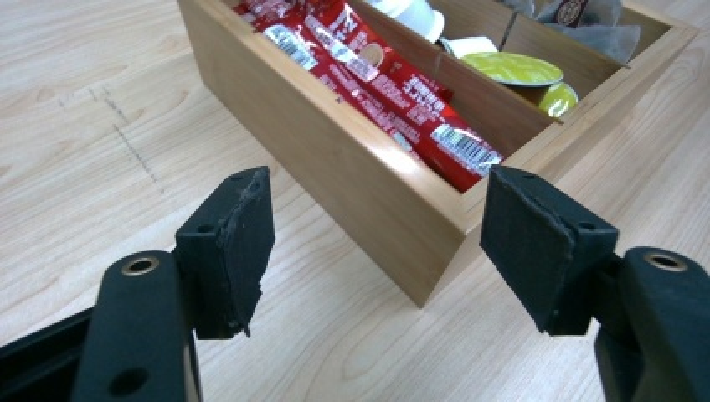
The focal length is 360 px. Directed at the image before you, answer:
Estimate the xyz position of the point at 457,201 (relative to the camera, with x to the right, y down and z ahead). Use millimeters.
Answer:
(37, 0, 132)

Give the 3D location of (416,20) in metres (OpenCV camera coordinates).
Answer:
(0.037, -0.109, 0.219)

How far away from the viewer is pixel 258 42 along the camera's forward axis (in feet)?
0.604

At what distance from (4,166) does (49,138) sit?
0.095ft

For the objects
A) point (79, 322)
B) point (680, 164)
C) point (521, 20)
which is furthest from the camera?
point (680, 164)

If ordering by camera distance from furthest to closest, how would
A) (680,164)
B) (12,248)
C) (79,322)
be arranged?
(680,164), (12,248), (79,322)

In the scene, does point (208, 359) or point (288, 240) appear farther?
point (288, 240)

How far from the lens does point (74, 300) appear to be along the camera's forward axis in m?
0.174

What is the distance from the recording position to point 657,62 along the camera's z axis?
0.197m

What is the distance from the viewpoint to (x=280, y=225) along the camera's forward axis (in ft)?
0.677

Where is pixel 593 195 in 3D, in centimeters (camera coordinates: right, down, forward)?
(15.5, -0.4, 23.5)

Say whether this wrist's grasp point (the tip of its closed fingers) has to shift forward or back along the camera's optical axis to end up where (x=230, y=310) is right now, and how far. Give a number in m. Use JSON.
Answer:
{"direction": "back", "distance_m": 0.032}

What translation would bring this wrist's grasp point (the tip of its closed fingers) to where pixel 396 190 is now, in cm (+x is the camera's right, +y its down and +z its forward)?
(1.1, 0.0, 3.6)

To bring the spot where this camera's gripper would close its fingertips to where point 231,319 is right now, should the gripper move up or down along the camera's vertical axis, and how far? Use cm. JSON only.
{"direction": "down", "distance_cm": 2.9}

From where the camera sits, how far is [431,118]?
183mm

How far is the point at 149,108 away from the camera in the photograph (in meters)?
0.255

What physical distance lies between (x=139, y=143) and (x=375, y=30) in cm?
16.6

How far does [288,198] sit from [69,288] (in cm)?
11.7

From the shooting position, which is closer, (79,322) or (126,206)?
(79,322)

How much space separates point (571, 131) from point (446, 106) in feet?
0.200

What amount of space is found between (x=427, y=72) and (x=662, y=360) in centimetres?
17.8

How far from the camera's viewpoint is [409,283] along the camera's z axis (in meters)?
0.177

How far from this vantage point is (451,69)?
7.49 inches

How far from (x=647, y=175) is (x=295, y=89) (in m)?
0.245

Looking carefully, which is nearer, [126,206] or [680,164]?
[126,206]

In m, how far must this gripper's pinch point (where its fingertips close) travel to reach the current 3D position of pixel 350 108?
0.062

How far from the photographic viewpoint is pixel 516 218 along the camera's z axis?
0.088 meters
